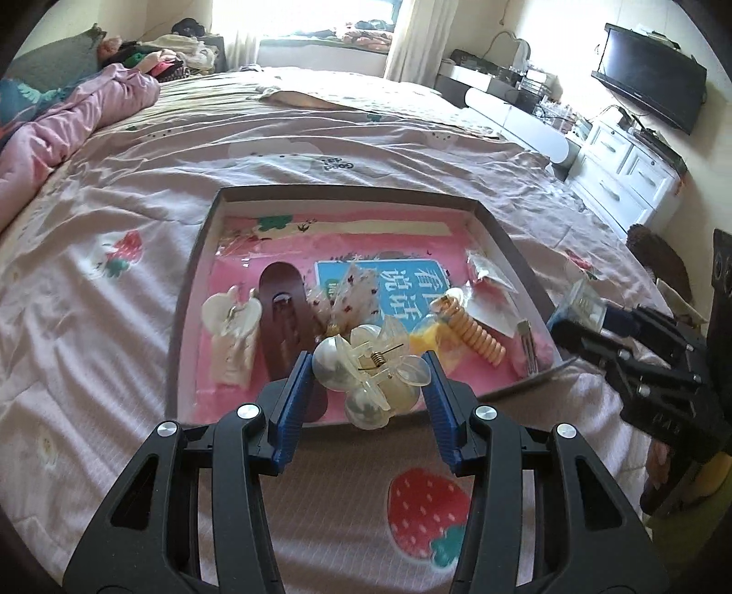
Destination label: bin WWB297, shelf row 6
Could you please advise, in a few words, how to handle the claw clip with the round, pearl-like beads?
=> Grip it gently; avoid crushing it.
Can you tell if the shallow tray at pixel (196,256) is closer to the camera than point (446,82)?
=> yes
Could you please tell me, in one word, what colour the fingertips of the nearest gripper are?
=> Blue
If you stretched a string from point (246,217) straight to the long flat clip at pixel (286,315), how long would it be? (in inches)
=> around 6.0 inches
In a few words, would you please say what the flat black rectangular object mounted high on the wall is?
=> A wall-mounted television
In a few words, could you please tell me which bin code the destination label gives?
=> WWB297
